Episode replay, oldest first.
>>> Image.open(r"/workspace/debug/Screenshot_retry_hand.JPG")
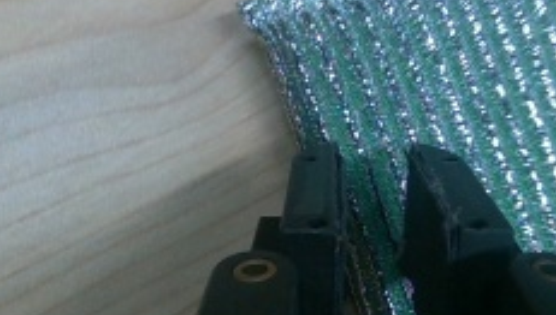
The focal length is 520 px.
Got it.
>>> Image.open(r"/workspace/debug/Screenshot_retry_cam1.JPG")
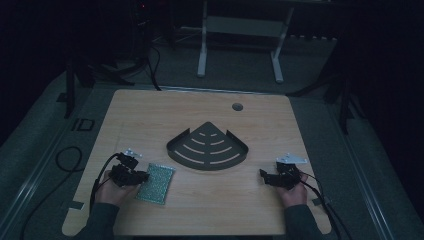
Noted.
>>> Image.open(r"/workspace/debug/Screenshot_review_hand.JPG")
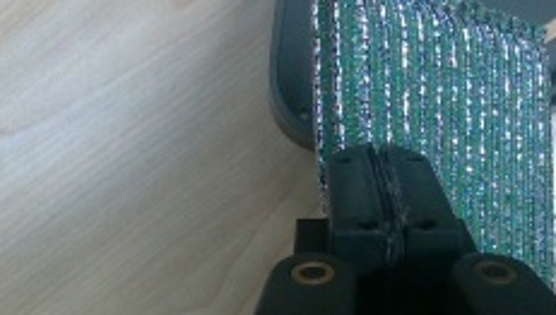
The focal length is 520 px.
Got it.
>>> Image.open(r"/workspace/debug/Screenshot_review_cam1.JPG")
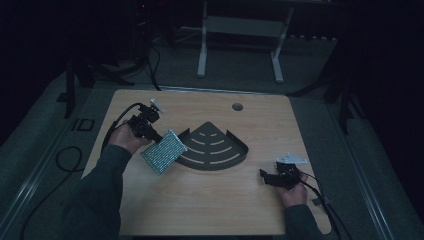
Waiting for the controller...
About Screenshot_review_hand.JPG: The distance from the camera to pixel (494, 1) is 232 millimeters.
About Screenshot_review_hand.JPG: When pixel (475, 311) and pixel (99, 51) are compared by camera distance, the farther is pixel (99, 51).
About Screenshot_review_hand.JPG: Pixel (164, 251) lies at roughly 224 millimeters from the camera.
